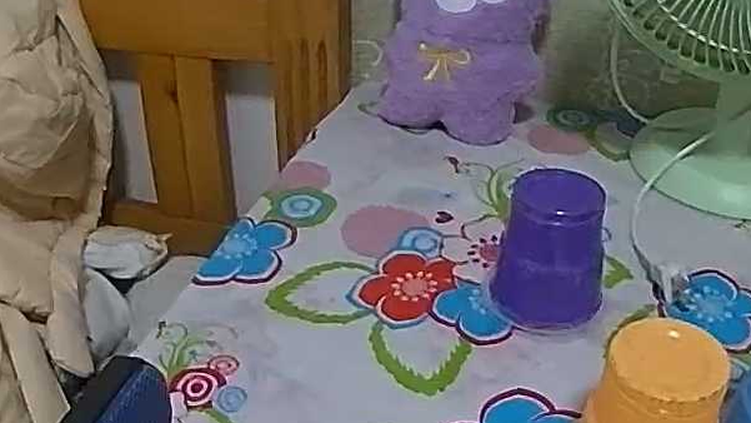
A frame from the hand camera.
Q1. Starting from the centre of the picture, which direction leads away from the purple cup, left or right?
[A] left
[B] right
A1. A

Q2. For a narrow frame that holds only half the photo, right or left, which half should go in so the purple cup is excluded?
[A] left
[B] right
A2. A

